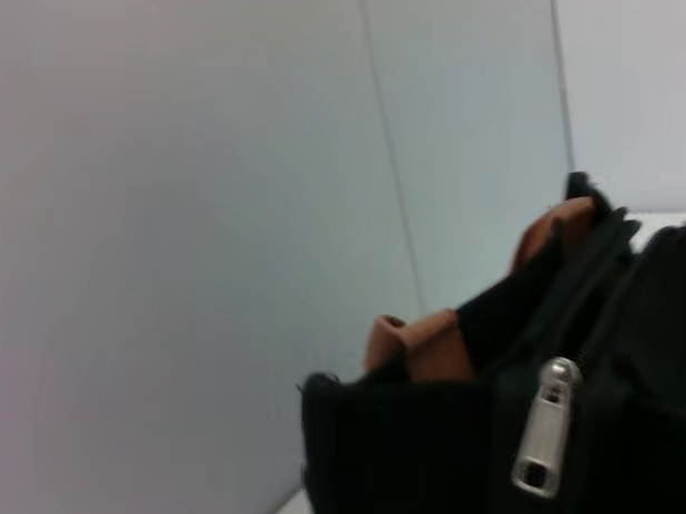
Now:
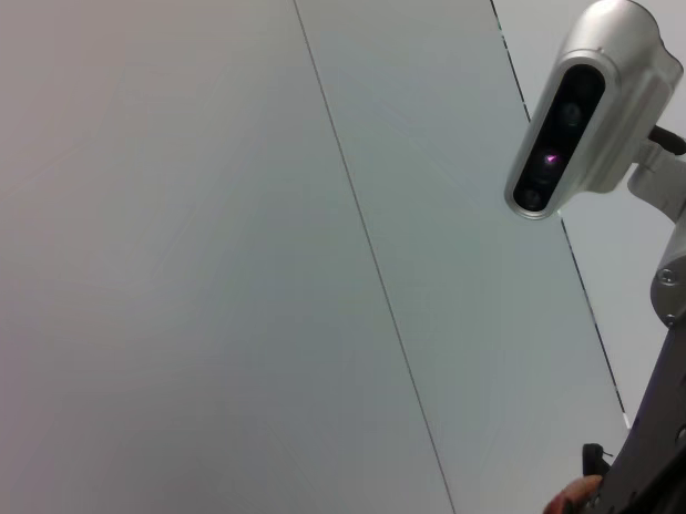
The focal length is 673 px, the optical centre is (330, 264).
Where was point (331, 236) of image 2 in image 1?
out of view
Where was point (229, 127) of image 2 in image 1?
out of view
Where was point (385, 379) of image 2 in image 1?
[357, 116]
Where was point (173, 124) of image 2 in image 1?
out of view
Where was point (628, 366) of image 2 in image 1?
[587, 132]
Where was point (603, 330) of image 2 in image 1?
[570, 94]
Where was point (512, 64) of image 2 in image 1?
out of view
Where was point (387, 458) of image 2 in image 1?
[352, 195]
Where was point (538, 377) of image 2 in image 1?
[502, 133]
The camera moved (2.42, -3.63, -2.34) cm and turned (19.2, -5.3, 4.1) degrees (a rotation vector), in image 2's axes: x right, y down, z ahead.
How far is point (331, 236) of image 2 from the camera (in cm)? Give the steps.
Match in image 1: out of view, so can't triangulate
Depth ~ 57.2 cm
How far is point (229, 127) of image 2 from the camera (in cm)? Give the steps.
Match in image 1: out of view, so can't triangulate
Depth ~ 52.1 cm
